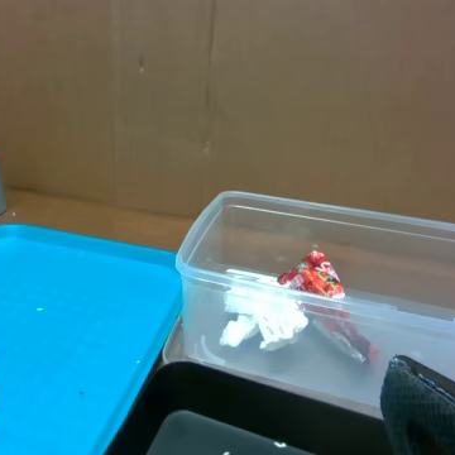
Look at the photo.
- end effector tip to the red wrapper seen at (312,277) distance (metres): 0.353
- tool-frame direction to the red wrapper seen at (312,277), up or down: down
